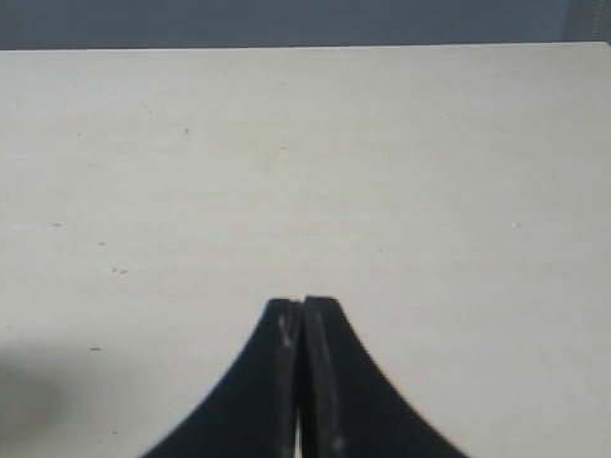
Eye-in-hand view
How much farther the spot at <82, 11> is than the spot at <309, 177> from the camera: 0.416m.
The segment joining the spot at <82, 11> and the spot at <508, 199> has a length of 0.703m.
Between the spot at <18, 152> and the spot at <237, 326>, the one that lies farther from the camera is the spot at <18, 152>.
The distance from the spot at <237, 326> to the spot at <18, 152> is 0.265m.
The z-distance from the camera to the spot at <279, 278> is 0.382m.
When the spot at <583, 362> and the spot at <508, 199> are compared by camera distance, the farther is the spot at <508, 199>.
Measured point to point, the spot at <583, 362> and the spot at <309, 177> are 0.222m apart.
